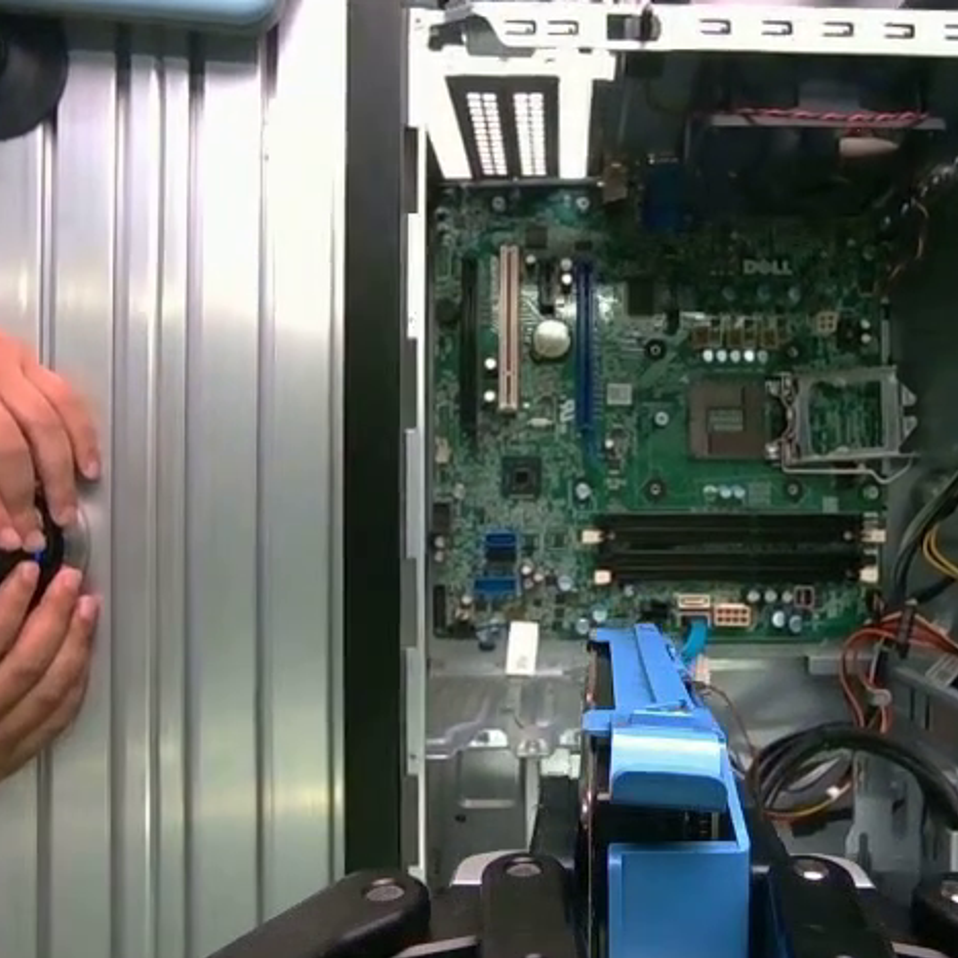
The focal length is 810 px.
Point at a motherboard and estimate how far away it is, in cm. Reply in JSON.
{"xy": [667, 409], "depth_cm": 43.8}
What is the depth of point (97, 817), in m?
0.442
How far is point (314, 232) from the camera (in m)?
0.448
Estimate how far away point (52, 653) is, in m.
0.412
